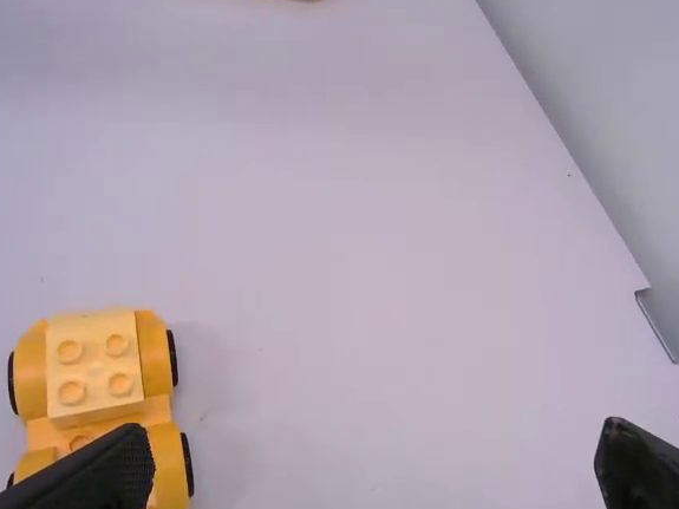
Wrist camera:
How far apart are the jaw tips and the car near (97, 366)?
13.4 centimeters
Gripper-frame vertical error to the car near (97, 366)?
down by 3.6 centimeters
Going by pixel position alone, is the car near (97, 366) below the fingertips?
no
